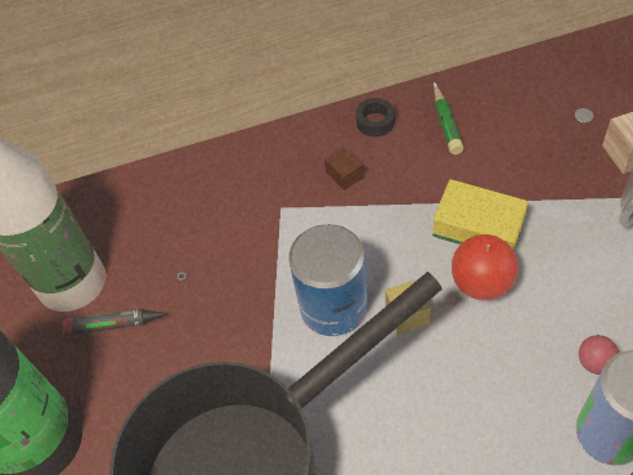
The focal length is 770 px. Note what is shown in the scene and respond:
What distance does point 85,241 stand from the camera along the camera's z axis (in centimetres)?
83.5

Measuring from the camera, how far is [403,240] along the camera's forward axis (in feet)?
2.886

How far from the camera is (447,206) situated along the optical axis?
2.807 ft

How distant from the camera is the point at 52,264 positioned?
2.614 feet

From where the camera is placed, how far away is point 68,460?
2.520 ft

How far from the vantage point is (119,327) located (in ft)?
2.768

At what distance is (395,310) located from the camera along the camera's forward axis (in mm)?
699

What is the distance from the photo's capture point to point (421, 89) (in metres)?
1.012

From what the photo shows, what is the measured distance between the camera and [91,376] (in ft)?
2.699
